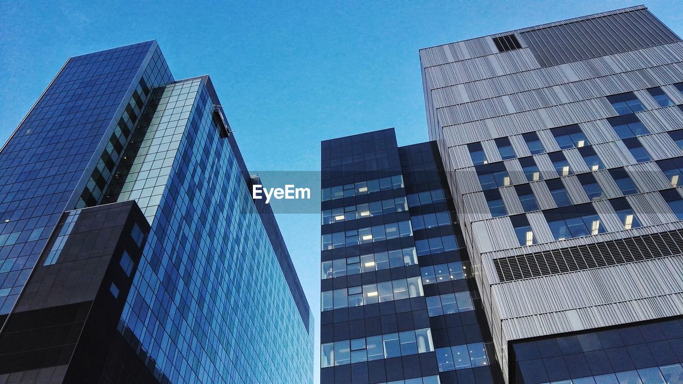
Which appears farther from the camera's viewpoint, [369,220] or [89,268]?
[369,220]

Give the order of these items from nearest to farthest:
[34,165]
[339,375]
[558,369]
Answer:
1. [558,369]
2. [339,375]
3. [34,165]

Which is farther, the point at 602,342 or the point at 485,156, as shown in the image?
the point at 485,156

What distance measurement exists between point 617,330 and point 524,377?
8.38 m

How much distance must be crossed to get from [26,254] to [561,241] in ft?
191

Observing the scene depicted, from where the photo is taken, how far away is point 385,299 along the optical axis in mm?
53531

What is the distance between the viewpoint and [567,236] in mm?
47125

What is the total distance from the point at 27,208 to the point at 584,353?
64.9 metres

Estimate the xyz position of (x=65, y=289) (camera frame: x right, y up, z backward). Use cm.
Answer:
(-2887, -1023, -5147)

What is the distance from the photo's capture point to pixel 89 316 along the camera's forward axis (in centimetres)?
4862

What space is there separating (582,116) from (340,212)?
32.9m

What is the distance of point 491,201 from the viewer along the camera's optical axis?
5331 centimetres

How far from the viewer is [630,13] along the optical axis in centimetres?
7931

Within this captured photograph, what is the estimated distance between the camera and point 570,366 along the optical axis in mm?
37562

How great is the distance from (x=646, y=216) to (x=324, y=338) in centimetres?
3374

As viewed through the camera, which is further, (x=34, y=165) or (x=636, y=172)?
(x=34, y=165)

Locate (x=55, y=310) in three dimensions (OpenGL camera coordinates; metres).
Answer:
(-28.90, -11.93, -49.69)

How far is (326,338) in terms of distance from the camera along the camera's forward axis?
169 feet

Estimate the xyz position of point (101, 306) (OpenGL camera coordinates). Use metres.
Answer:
(-24.72, -11.77, -50.62)

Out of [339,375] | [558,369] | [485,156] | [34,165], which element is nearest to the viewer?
[558,369]

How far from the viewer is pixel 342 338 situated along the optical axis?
50.9 metres

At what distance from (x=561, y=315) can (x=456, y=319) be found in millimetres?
13587

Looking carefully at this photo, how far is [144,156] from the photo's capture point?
76.4 m
